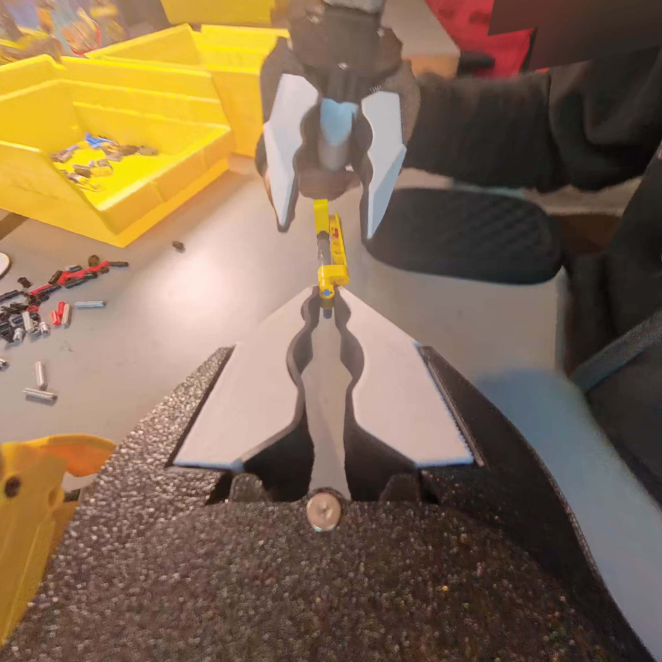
Find the depth of the point at (334, 97). Measure in mm. About 196 mm
Which one is deeper in the image, the point at (544, 281) or the point at (526, 155)? The point at (526, 155)
which of the point at (341, 433) and the point at (292, 446) does the camera see from farther away The point at (341, 433)
The point at (226, 334) is how far from the camera? Measure in mm. About 245 mm
What's the distance to the point at (64, 411) from the camera position? Measure in mm. About 209 mm
Roughly how far is the point at (226, 334) from the point at (64, 411) in the actual scene? Measure in mm. About 116 mm
